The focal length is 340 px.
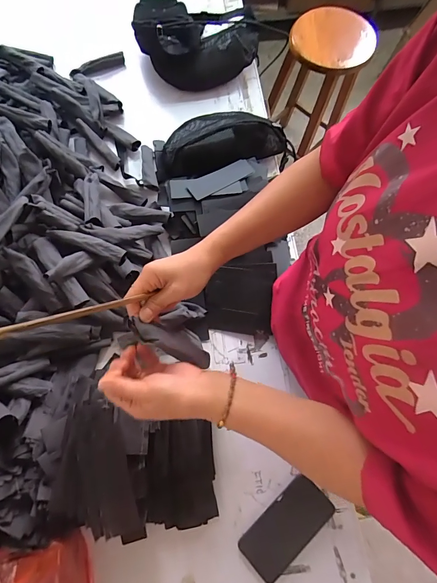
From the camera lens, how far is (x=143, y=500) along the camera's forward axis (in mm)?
565

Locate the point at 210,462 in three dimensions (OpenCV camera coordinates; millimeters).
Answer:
(-18, 291, 597)

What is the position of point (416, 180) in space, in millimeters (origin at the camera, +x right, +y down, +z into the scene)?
(146, -83, 260)

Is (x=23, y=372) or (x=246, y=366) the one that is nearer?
(x=23, y=372)

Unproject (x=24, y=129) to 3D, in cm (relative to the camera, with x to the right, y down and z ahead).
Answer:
(-46.3, -38.6, 73.9)

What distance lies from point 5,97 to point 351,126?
30.57 inches

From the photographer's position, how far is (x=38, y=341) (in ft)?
1.901

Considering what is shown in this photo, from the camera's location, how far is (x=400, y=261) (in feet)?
0.878

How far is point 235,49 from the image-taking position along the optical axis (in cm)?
82.9

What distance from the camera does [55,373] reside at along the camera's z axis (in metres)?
0.626

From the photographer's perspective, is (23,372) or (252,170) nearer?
(23,372)

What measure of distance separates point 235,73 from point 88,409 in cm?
86.5

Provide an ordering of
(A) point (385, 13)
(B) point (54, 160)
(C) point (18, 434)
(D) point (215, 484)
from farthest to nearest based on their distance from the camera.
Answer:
(A) point (385, 13) > (B) point (54, 160) > (D) point (215, 484) > (C) point (18, 434)

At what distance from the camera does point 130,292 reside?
1.349 feet

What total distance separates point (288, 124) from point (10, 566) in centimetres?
187.7

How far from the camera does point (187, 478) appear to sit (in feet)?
1.907

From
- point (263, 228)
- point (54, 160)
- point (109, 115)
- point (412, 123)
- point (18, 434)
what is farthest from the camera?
point (109, 115)

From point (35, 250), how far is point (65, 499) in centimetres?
41.4

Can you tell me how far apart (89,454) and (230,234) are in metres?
0.405

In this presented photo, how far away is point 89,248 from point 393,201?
50.5 centimetres

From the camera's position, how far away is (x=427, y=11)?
143.4 centimetres

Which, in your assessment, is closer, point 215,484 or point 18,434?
point 18,434

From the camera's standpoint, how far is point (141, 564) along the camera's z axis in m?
0.594
